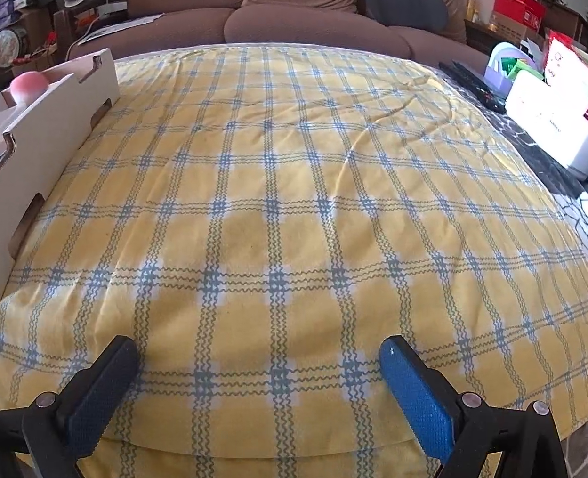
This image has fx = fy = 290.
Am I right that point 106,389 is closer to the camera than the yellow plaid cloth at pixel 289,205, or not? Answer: Yes
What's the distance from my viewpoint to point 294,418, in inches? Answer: Looks like 3.5in.
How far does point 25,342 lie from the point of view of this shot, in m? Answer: Somewhere near 0.085m.
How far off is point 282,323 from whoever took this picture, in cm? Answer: I'd say 11.4cm.
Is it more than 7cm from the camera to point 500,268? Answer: Yes
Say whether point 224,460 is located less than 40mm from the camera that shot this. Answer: No
